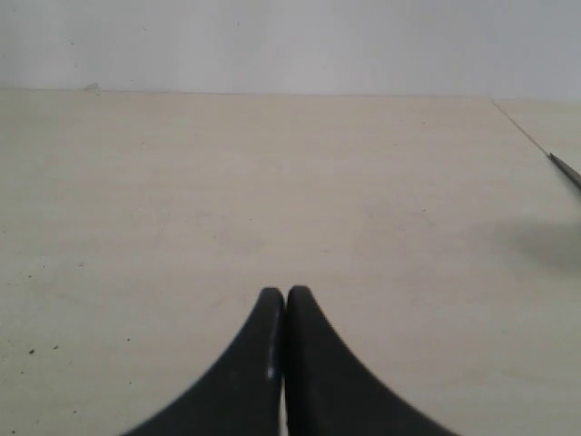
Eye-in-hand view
[INFO] thin dark rod pixel: (565,169)
[INFO] sensor-to-point at (92,232) distance: 15.6 inches
